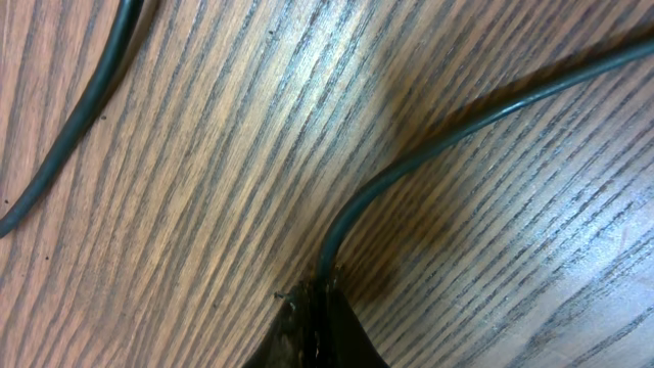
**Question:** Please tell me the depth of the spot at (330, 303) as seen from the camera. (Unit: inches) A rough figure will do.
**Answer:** 3

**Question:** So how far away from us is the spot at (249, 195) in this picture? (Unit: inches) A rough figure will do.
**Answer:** 4

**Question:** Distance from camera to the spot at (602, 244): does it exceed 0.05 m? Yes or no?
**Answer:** Yes.

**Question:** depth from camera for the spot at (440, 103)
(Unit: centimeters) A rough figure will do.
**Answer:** 7

